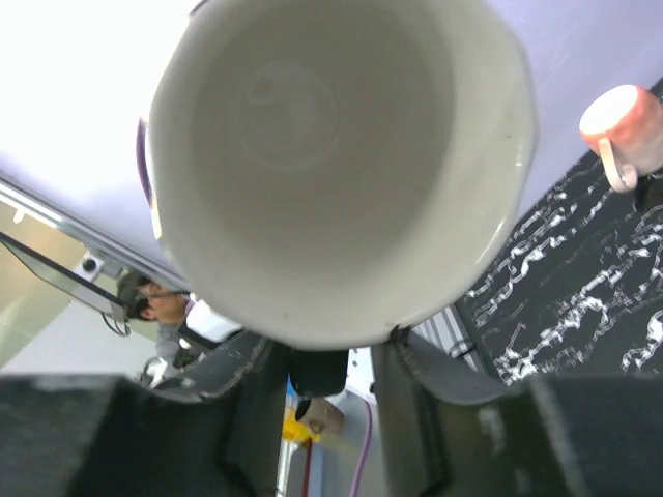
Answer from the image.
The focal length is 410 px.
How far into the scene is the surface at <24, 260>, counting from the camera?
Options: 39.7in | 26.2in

26.2in

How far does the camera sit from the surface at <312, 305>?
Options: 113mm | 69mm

113mm

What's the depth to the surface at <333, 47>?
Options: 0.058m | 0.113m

0.113m

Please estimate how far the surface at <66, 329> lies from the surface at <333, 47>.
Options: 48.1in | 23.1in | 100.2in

100.2in

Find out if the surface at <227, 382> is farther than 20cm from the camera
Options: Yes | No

No

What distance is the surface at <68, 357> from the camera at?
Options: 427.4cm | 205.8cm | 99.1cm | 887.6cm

205.8cm

